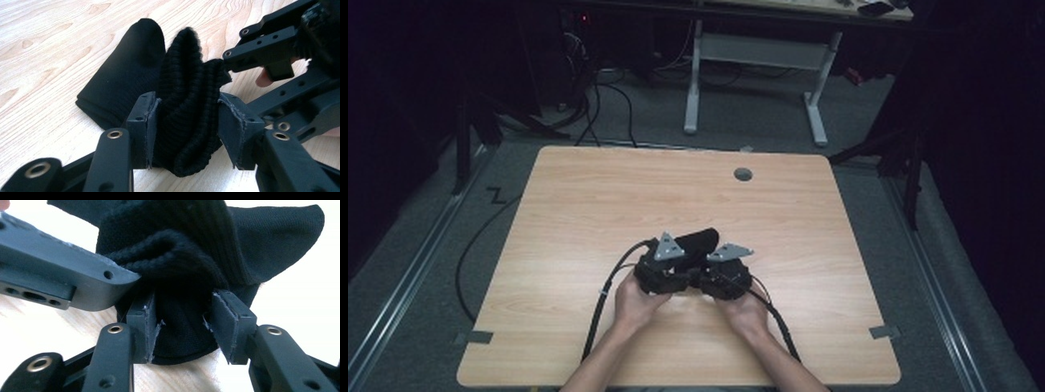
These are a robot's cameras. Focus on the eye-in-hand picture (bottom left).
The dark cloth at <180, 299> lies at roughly 10cm from the camera.
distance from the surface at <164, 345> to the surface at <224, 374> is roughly 4cm
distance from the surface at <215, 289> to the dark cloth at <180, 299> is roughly 2cm
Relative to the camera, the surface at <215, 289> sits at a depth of 9cm.
